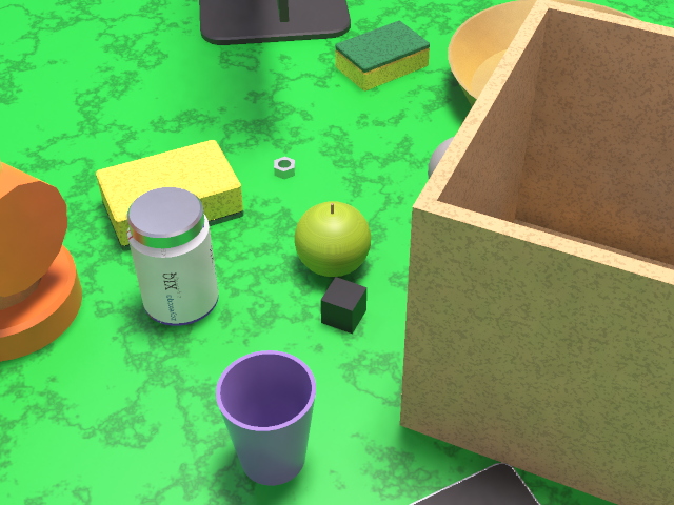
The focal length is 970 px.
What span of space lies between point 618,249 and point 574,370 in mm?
277

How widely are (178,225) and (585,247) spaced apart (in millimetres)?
318

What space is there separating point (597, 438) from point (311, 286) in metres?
0.287

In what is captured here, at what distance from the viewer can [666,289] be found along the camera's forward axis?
525 millimetres

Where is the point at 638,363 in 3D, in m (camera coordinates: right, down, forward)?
(0.180, 0.066, 0.572)

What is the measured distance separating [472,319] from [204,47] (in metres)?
0.591

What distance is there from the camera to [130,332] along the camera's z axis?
79.0cm

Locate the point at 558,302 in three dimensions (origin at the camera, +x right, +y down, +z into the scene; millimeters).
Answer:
(131, 29, 567)

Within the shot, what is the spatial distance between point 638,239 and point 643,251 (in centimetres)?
1.4

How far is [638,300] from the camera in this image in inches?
21.21

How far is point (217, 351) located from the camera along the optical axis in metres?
0.775

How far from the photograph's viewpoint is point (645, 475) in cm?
63.8

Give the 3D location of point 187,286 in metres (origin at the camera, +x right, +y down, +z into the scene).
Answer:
(-0.116, 0.027, 0.759)

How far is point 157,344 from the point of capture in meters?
0.781

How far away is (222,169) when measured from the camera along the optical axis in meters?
0.874

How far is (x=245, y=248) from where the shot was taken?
0.857m

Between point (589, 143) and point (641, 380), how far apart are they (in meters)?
0.267

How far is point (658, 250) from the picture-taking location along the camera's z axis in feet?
2.718
